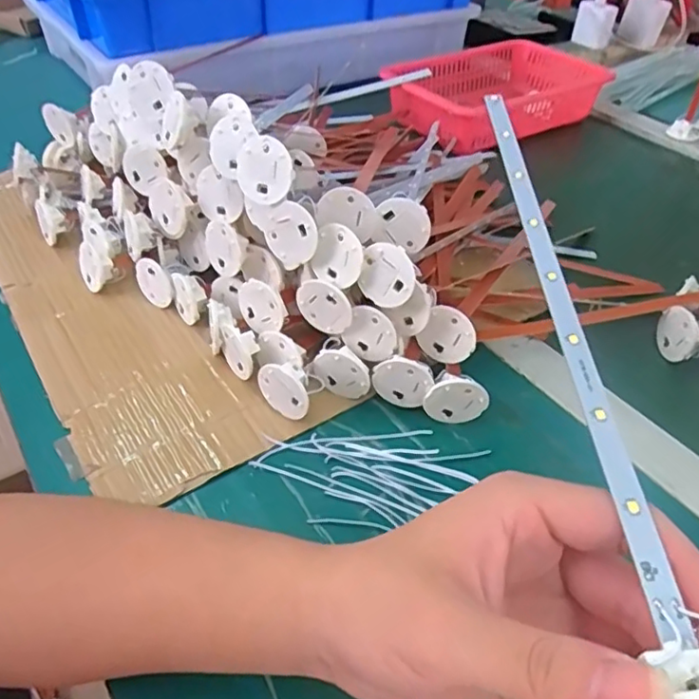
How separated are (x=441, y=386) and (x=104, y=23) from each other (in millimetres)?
562

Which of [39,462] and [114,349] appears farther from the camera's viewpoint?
[114,349]

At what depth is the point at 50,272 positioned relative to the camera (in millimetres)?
487

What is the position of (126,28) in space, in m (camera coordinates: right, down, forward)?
(-0.246, -0.355, 0.671)

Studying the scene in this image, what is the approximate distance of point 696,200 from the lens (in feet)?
2.294

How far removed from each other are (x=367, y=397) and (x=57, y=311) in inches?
9.76

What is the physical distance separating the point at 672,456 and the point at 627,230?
424 millimetres

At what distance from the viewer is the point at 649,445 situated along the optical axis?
376mm

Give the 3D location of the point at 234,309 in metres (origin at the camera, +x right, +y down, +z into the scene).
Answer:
(-0.083, -0.029, 0.438)

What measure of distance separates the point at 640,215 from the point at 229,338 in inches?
21.57

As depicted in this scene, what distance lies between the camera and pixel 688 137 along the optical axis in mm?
699

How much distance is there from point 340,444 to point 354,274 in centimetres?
10.3

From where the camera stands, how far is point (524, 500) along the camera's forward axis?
0.193 metres

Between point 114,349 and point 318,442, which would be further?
point 114,349

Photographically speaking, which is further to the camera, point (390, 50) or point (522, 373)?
point (390, 50)

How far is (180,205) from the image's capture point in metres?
0.410

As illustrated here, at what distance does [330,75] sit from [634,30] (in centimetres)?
43.5

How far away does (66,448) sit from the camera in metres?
0.369

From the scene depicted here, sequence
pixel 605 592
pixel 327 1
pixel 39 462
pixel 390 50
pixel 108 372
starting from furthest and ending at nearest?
pixel 390 50 → pixel 327 1 → pixel 108 372 → pixel 39 462 → pixel 605 592

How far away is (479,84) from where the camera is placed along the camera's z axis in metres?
0.810

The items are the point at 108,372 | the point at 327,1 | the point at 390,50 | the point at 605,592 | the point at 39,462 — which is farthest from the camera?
the point at 390,50

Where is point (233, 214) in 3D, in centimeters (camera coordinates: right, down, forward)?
(-7.8, -9.0, 40.7)

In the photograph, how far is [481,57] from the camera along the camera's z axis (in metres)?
0.794
